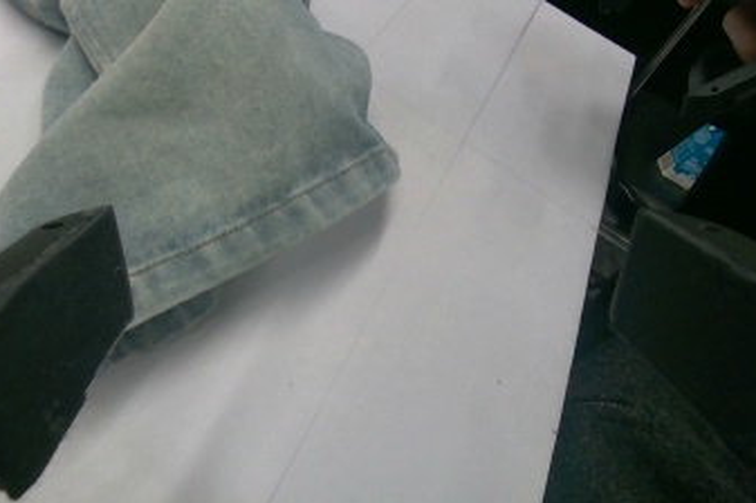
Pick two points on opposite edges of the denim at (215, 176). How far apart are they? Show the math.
Physical size ~ 15.2 cm
Opposite edges: (12, 176), (395, 176)
Size in the image = 395 - 12 = 383 px
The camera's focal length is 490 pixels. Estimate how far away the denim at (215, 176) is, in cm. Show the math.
Depth = focal length * physical size / size in the image = 490 * 15.2 / 383 = 19.4 cm
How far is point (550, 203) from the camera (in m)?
0.324
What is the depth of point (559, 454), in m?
0.233
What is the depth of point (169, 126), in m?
0.176
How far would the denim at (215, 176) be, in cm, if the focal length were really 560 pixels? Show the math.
Depth = focal length * physical size / size in the image = 560 * 15.2 / 383 = 22.2 cm
